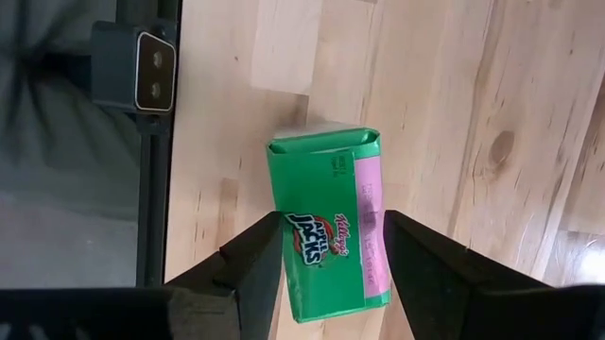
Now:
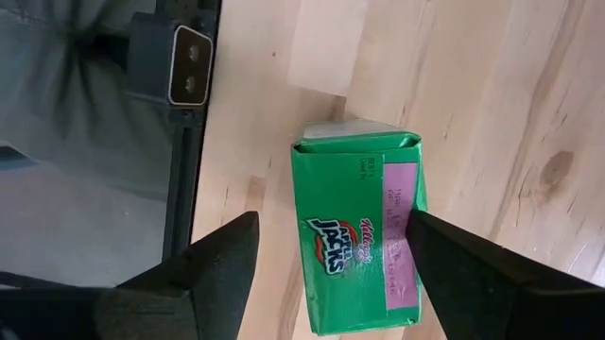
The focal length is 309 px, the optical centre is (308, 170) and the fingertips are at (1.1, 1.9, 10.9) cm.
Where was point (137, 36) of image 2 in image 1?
[100, 44]
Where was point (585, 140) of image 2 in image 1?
[522, 120]
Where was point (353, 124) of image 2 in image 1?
[316, 123]
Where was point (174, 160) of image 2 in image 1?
[143, 169]
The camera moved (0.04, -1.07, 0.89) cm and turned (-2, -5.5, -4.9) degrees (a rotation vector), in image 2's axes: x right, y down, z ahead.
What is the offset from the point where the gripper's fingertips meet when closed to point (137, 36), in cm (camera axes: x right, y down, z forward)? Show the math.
Same point in image 1: (100, 44)
Lens distortion: small
With the camera's turn undone = (100, 44) rotated by (2, 5.5, 4.9) degrees = (149, 23)
Disparity in y = 23 - 36 = -13 px
Pixels from centre = 23 - 170 = -147 px
Depth = (focal length · move down - pixels from centre · move ahead) / disparity = (309 · (-1.07) - (-147) · 0.89) / (-13) = (-330.63 - (-130.83)) / (-13) = -199.8 / (-13) = 15.4 cm
Right of the camera = (x - centre x) · depth / focal length = (137 - 308) · 15.4 / 309 = -8.5 cm
Down from the camera = (y - centre y) · depth / focal length = (36 - 170) · 15.4 / 309 = -6.7 cm
From the fingertips = (right, down, depth) - fingertips = (-8.5, -6.7, 15.4) - (1.1, 1.9, 10.9) = (-9.6, -8.6, 4.5) cm
Between the fingers? no
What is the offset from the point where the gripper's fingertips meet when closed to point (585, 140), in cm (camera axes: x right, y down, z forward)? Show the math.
Same point in image 1: (522, 120)
Lens distortion: small
With the camera's turn undone = (522, 120) rotated by (2, 5.5, 4.9) degrees = (575, 126)
Disparity in y = 126 - 140 = -14 px
Pixels from centre = 126 - 170 = -44 px
Depth = (focal length · move down - pixels from centre · move ahead) / disparity = (309 · (-1.07) - (-44) · 0.89) / (-14) = (-330.63 - (-39.16)) / (-14) = -291.47 / (-14) = 20.8 cm
Right of the camera ≈ 18.9 cm
Down from the camera ≈ -2.1 cm
From the fingertips = (right, down, depth) - fingertips = (18.9, -2.1, 20.8) - (1.1, 1.9, 10.9) = (17.8, -4.0, 9.9) cm
Between the fingers? no
